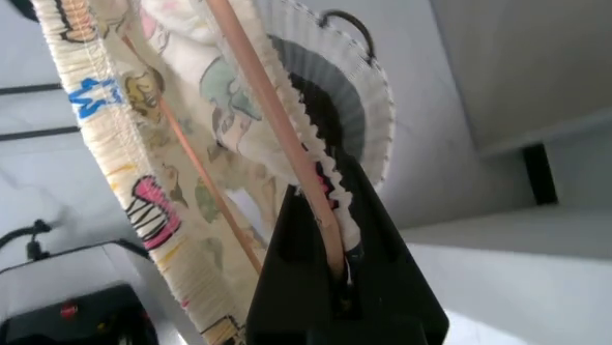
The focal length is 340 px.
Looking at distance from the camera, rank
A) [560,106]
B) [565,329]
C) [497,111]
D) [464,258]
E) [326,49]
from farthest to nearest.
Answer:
[497,111]
[560,106]
[326,49]
[464,258]
[565,329]

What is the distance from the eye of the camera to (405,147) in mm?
1232

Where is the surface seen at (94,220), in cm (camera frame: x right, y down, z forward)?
(-63.4, 14.3, 97.5)

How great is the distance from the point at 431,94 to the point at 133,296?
1176 mm

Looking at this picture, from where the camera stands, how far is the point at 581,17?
899mm

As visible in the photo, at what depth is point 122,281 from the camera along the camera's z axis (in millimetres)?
739

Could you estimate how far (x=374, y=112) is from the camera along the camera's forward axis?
0.80m

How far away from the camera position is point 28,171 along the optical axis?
95.1 centimetres

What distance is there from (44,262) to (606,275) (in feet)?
3.15

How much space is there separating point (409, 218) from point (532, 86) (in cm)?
57.1

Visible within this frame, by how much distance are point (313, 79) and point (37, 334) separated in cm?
91.0

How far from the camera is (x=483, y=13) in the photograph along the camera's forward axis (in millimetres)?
1155

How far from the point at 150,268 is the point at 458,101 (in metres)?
1.20

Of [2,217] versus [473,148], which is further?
[473,148]

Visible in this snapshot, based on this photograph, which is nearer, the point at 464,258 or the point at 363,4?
the point at 464,258

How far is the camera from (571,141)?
3.676ft

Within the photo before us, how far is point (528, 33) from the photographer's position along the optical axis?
1.03 meters

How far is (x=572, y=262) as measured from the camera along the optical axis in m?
0.39

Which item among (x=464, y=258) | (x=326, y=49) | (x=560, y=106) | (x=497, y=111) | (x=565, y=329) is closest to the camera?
(x=565, y=329)

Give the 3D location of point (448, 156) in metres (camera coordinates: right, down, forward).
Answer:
(0.538, -0.059, 1.266)

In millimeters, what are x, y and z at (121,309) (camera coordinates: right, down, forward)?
(-415, 308, 734)

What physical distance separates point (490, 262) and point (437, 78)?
955 millimetres
